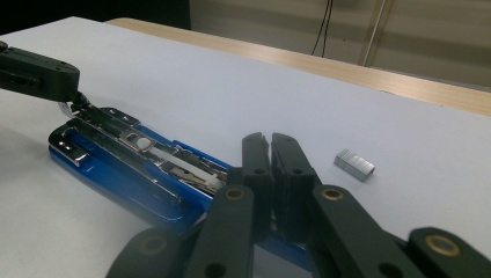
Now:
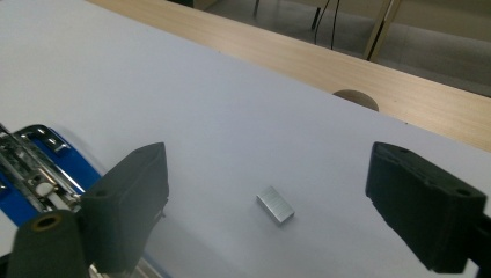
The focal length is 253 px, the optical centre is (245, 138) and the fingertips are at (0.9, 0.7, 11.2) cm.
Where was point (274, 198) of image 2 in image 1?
[353, 157]
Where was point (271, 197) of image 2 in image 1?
[350, 156]
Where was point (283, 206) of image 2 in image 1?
[363, 162]
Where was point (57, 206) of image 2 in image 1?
[159, 156]
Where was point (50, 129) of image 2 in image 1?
[120, 111]
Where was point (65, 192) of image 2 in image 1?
[163, 146]
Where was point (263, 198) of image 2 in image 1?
[343, 157]
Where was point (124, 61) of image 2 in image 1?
[172, 67]
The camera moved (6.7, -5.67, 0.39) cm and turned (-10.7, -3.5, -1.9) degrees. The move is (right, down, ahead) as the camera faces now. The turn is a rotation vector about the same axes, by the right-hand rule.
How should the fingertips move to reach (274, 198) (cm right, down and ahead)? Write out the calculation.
Same point in image 1: (353, 157)
Lens distortion: small
Corrected for the turn = (353, 157) rotated by (10.7, 3.5, 1.9) degrees = (372, 113)
Parallax in x = 372 − 274 = 98 px
Pixels from centre = 372 − 245 = 127 px
Depth = (focal length × move right − pixels from centre × move ahead) / parallax = (253 × 6.7 − 127 × 0.39) / 98 = (1695.1 − 49.53) / 98 = 1645.57 / 98 = 16.8 cm
Right of the camera = (x − centre x) × depth / focal length = (274 − 245) × 16.8 / 253 = 1.9 cm
Down from the camera = (y − centre y) × depth / focal length = (198 − 138) × 16.8 / 253 = 4.0 cm
Offset = (right, down, depth) − fingertips = (1.9, 4.0, 16.8) − (0.9, 0.7, 11.2) = (1.0, 3.3, 5.6) cm
Between the fingers? no
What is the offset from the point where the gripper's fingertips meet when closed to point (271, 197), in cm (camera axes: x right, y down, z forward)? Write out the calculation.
Same point in image 1: (350, 156)
Lens distortion: small
Corrected for the turn = (350, 156) rotated by (10.7, 3.5, 1.9) degrees = (369, 112)
Parallax in x = 369 − 271 = 98 px
Pixels from centre = 369 − 245 = 124 px
Depth = (focal length × move right − pixels from centre × move ahead) / parallax = (253 × 6.7 − 124 × 0.39) / 98 = (1695.1 − 48.36) / 98 = 1646.74 / 98 = 16.8 cm
Right of the camera = (x − centre x) × depth / focal length = (271 − 245) × 16.8 / 253 = 1.7 cm
Down from the camera = (y − centre y) × depth / focal length = (197 − 138) × 16.8 / 253 = 3.9 cm
Offset = (right, down, depth) − fingertips = (1.7, 3.9, 16.8) − (0.9, 0.7, 11.2) = (0.8, 3.2, 5.6) cm
Between the fingers? no
